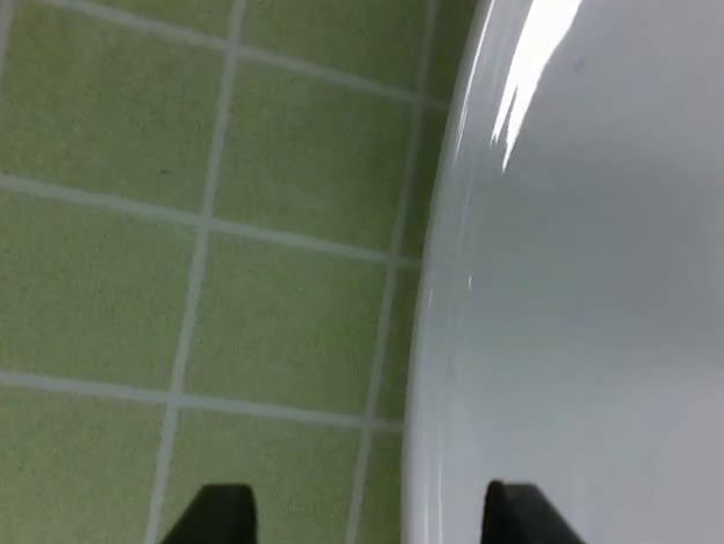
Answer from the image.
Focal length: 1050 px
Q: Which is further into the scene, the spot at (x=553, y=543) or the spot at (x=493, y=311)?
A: The spot at (x=493, y=311) is further.
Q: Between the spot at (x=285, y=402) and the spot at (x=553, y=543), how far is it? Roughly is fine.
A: Roughly 147 mm in a straight line.
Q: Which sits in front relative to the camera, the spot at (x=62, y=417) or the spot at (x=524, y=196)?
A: The spot at (x=62, y=417) is closer.
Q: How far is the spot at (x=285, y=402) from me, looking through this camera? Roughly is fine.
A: About 241 mm.
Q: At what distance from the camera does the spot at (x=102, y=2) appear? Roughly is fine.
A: Around 226 mm.
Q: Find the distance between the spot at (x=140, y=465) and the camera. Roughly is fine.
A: Roughly 228 mm from the viewpoint.
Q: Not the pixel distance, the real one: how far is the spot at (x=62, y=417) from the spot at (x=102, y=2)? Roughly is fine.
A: Close to 89 mm.
